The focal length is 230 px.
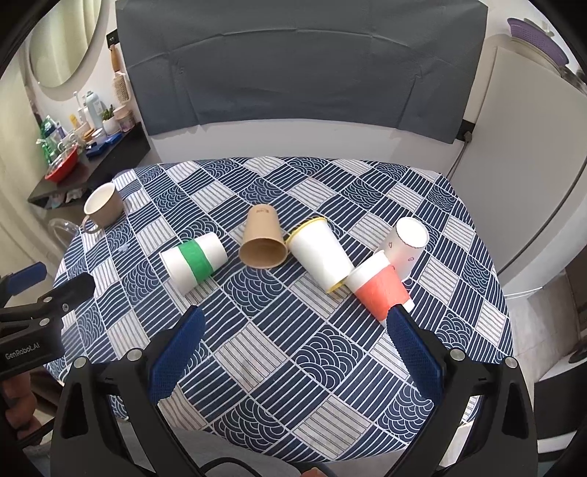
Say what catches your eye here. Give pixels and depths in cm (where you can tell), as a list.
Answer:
- white cabinet (528,176)
- green band (194,259)
- orange band (380,290)
- brown cup (262,237)
- tan ceramic mug (104,207): 34.9 cm

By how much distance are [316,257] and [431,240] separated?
0.255m

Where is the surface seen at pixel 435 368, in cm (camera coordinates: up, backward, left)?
(-4.5, -5.9, -5.1)

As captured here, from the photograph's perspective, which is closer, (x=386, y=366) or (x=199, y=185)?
(x=386, y=366)

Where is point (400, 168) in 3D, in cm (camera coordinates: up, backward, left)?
(18.9, -50.9, -27.8)

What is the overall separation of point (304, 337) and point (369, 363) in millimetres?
97

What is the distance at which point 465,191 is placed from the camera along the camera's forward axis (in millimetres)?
676

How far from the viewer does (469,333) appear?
0.267 meters

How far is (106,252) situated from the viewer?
0.354m

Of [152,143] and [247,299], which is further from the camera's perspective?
[152,143]

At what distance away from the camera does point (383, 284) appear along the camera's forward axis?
263 millimetres

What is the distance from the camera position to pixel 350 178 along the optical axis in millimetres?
476

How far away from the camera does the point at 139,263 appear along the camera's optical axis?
1.127 feet

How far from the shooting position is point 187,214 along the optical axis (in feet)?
1.344

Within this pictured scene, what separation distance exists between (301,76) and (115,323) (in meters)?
0.740

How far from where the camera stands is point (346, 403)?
0.741 ft

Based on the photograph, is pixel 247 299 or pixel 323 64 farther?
pixel 323 64

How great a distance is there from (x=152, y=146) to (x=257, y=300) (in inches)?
31.62
